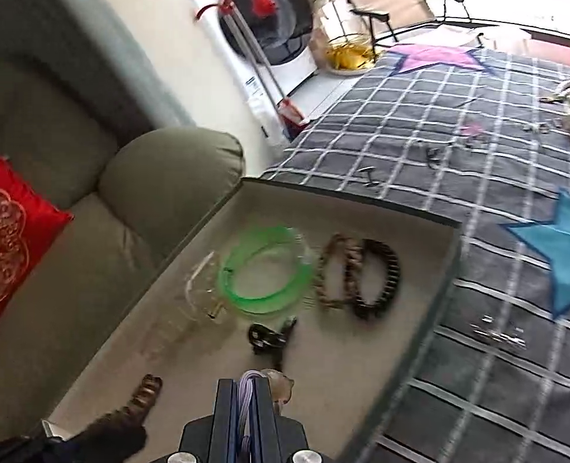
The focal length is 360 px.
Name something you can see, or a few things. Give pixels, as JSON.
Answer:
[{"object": "pale charm", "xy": [282, 389]}]

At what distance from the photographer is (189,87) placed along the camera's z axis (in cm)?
105.7

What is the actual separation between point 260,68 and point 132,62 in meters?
0.541

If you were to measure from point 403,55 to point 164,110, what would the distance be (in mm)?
650

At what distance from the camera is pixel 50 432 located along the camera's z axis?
21.1 cm

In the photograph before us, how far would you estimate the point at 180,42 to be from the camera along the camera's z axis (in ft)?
3.290

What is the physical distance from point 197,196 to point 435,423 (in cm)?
49.9

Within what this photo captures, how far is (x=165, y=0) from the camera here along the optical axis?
929 mm

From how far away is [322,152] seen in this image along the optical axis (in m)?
0.392

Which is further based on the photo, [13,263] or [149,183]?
[13,263]

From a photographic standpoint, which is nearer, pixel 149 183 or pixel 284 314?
pixel 284 314

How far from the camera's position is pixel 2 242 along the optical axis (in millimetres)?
702

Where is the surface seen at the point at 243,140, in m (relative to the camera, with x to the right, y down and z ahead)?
(-0.144, -0.341, 1.310)

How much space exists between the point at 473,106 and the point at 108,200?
73.7 centimetres

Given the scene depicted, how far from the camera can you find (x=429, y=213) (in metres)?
0.234

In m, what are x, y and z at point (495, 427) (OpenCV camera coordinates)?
(0.122, 0.100, 0.156)

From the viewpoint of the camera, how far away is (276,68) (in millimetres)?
1764

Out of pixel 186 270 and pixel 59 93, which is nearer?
pixel 186 270
